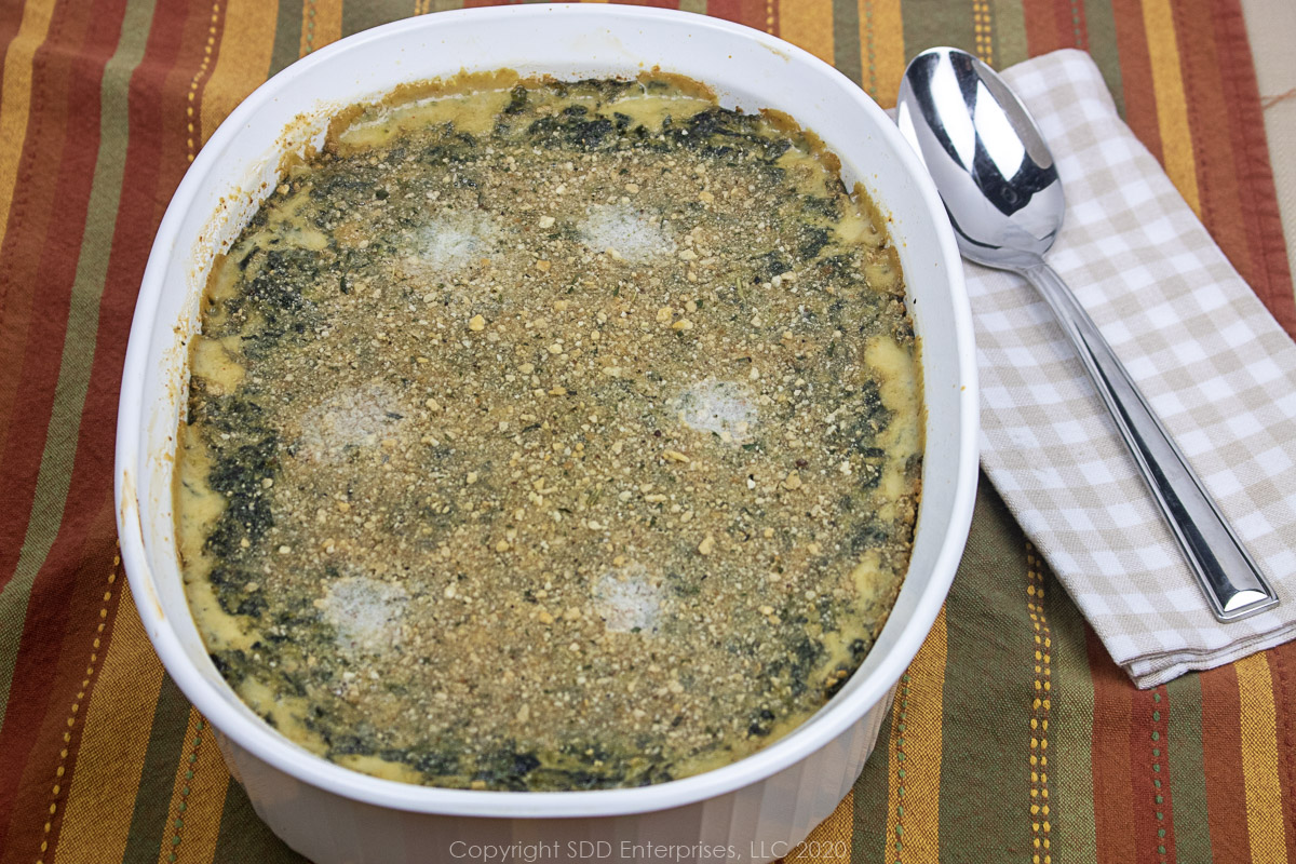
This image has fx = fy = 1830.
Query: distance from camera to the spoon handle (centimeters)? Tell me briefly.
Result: Maybe 54.5 cm.
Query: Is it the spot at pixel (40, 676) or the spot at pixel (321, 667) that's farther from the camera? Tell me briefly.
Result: I think the spot at pixel (40, 676).
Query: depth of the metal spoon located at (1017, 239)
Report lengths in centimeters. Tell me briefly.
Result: The depth is 58.4 cm.
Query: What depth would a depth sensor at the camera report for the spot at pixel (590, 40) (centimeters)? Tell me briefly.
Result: I'd estimate 54.2 cm.
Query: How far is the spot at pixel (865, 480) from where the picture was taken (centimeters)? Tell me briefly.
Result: Roughly 48.7 cm from the viewpoint.
